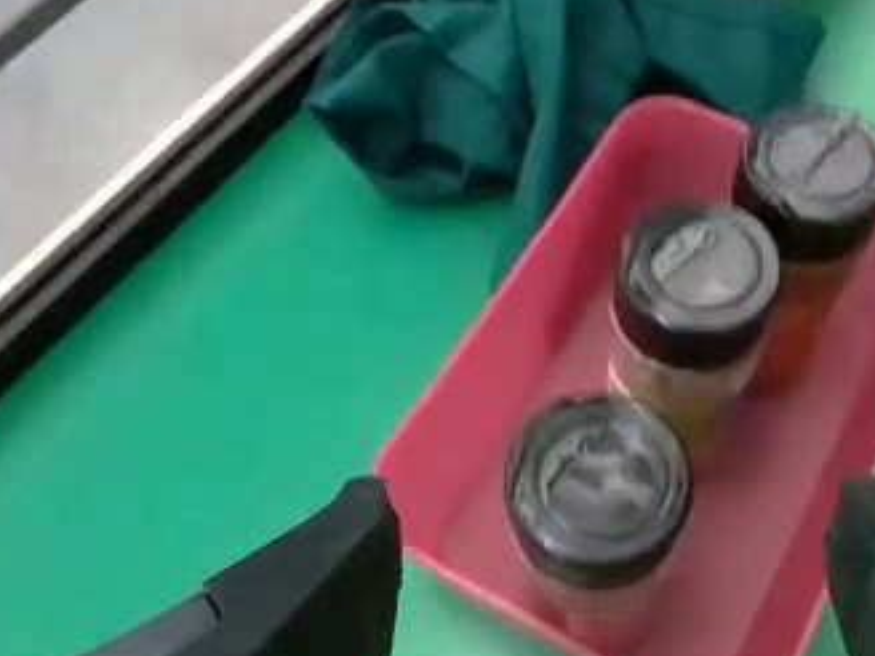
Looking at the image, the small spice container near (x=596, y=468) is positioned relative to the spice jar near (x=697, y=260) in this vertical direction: down.
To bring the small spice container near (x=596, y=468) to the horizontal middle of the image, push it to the left.
